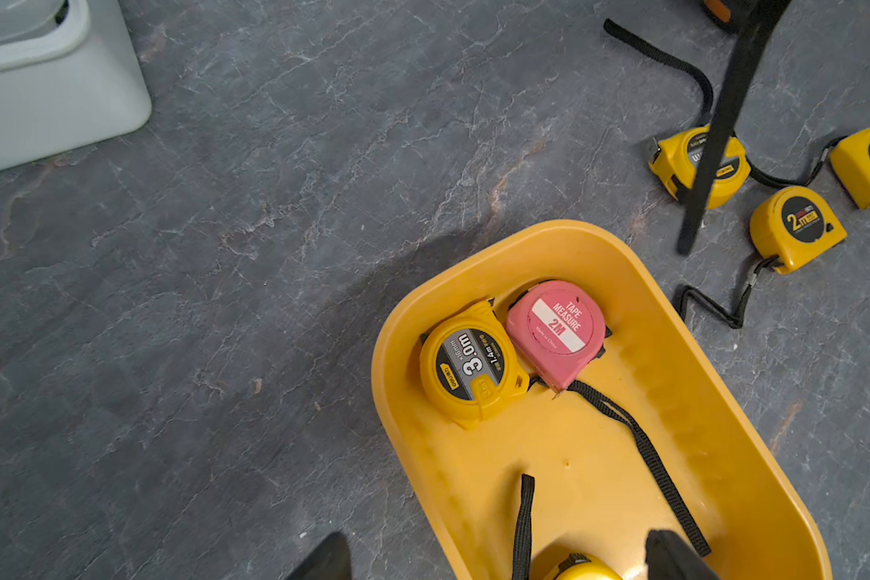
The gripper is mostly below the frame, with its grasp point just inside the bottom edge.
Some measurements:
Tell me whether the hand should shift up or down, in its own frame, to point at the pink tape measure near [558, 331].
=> down
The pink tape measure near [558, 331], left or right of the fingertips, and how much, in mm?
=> right 40 mm
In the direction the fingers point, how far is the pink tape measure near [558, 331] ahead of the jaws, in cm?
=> 16.0 cm
